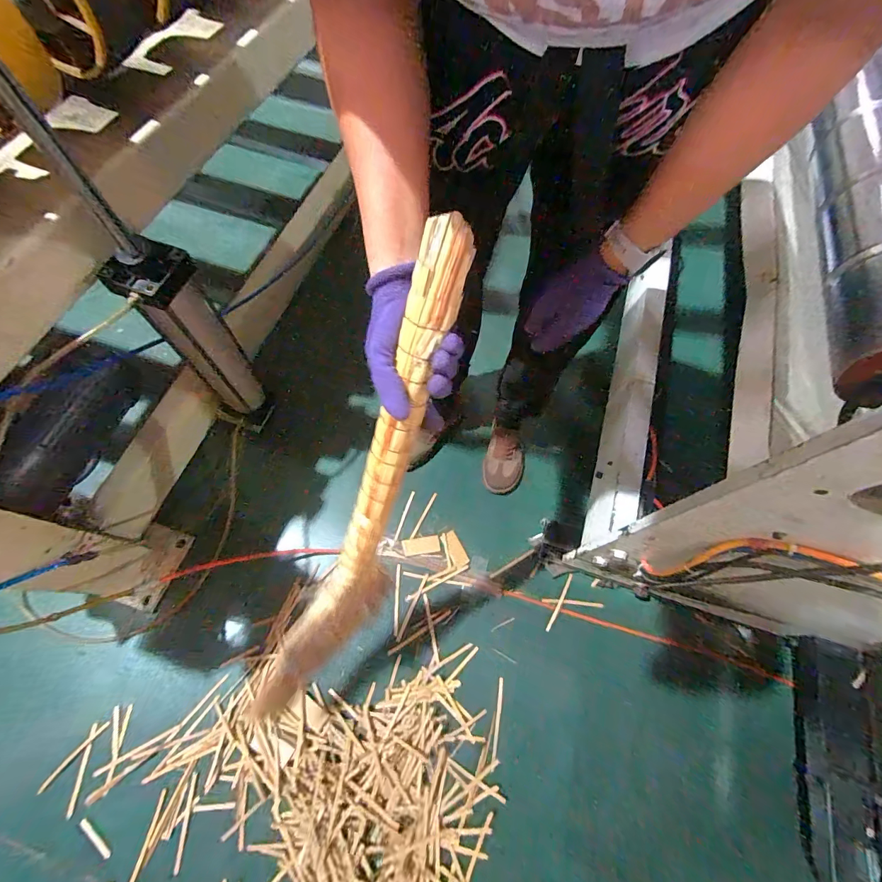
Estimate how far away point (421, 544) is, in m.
0.980
